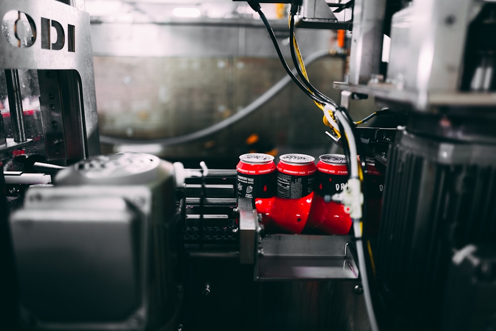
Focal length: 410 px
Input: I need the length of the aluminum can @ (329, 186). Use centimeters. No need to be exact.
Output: around 13 cm
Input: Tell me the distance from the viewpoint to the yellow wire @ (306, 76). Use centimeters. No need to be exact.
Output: around 70 cm
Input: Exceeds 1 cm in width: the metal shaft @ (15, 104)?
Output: yep
